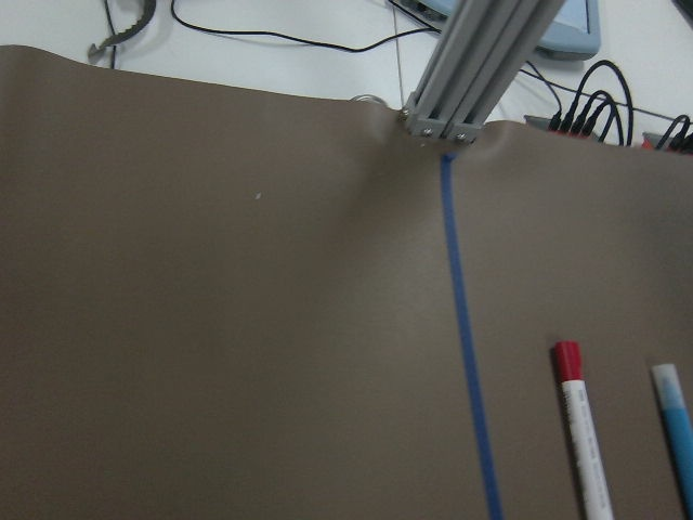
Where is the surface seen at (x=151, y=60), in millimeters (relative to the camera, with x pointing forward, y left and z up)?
(563, 219, 227)

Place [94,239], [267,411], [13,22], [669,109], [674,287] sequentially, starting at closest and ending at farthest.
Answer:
1. [267,411]
2. [94,239]
3. [674,287]
4. [13,22]
5. [669,109]

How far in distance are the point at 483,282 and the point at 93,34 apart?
502 mm

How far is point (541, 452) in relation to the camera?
36.2cm

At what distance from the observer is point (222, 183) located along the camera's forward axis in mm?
395

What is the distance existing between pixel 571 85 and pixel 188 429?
66.4 centimetres

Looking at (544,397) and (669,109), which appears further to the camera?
(669,109)

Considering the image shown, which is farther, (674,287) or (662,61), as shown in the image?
(662,61)

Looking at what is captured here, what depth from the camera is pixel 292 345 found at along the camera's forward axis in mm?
354

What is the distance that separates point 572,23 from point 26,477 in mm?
806

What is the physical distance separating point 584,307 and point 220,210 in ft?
1.012

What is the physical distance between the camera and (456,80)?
1.303ft

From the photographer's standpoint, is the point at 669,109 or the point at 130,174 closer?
the point at 130,174

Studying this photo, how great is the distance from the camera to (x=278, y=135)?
0.425 m

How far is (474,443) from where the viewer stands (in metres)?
0.354

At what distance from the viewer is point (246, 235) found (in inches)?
15.01

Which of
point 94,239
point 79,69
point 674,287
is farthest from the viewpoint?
point 674,287

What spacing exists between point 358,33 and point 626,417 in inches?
21.08

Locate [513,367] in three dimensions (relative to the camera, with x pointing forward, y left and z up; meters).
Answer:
(0.385, -0.128, -0.081)

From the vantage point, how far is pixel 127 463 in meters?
0.302

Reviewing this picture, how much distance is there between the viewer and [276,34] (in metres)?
0.623

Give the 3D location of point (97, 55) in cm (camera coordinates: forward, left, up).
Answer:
(54.4, 27.0, 22.4)

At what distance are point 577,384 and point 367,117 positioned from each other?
28.1 centimetres
